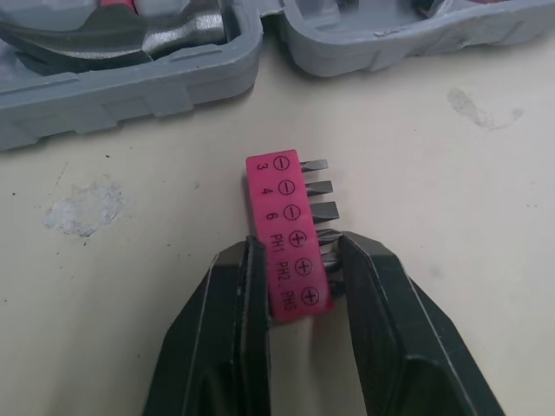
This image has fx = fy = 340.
Tell me the distance between pixel (440, 96) and the pink bit holder at (280, 195).
1. 7.5 cm
2. 15.6 cm
Answer:
1
Estimate the distance that separates pixel (289, 29) and pixel (41, 125).
1. 4.1 cm
2. 8.2 cm
3. 16.5 cm
4. 33.2 cm
Answer:
2
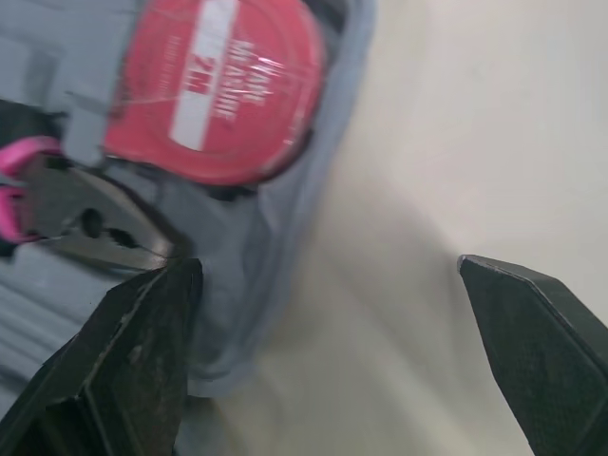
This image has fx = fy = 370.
Tell me the distance between the red tape measure at (214, 85) and pixel (211, 55).
Answer:
0.7 cm
Estimate the distance that separates pixel (63, 236) and pixel (147, 83).
1. 4.7 cm
2. 2.6 cm
3. 1.4 cm
4. 8.8 cm
Answer:
1
